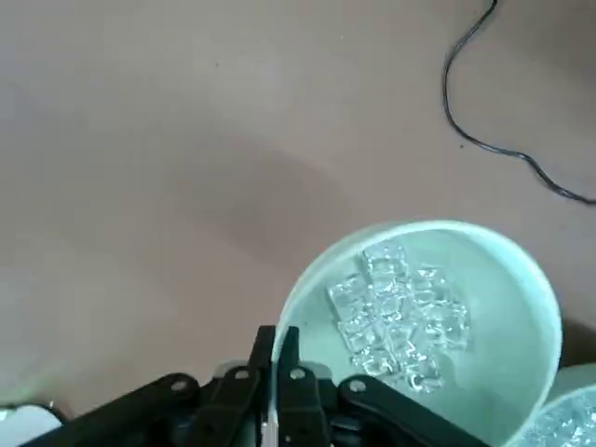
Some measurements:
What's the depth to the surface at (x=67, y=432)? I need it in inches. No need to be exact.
approximately 3 in

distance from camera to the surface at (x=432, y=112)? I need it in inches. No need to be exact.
approximately 15 in

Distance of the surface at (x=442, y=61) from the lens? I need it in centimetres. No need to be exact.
approximately 37 cm

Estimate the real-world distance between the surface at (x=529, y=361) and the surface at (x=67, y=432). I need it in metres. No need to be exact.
approximately 0.17 m

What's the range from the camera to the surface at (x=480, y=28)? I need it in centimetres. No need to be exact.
approximately 36 cm

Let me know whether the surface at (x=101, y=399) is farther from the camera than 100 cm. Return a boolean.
false

